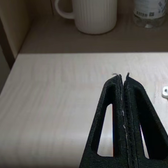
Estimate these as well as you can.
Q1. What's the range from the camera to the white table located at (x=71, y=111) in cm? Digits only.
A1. 35.2

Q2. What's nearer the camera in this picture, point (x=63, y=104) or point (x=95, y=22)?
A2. point (x=63, y=104)

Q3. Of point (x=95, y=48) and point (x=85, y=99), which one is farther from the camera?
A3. point (x=95, y=48)

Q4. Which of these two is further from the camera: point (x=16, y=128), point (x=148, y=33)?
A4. point (x=148, y=33)

